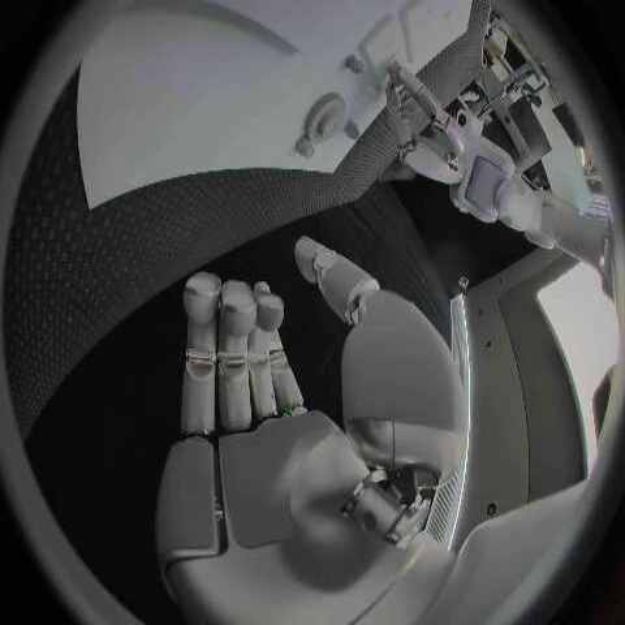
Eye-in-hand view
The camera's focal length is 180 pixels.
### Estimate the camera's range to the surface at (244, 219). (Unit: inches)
9.9 inches

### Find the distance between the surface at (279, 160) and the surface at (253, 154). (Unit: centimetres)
5.0 centimetres

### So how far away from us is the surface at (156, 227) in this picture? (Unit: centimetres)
12.9 centimetres

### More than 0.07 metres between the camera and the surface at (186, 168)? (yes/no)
yes

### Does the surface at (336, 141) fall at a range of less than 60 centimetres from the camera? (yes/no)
yes

